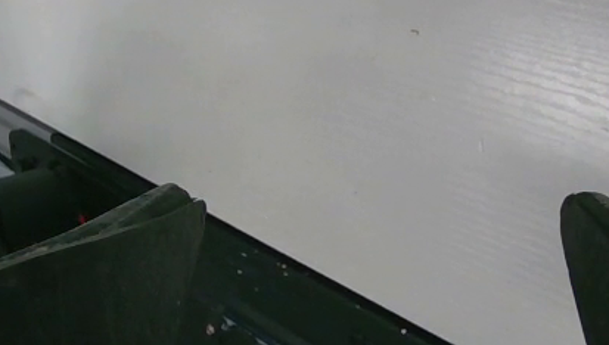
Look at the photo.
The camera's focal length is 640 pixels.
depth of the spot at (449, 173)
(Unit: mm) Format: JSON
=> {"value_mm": 278}
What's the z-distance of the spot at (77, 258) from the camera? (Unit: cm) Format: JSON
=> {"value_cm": 10.3}
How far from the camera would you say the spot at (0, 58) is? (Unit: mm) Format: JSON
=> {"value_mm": 603}
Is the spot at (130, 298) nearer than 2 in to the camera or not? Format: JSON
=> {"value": false}
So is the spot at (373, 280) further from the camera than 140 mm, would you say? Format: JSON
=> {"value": true}
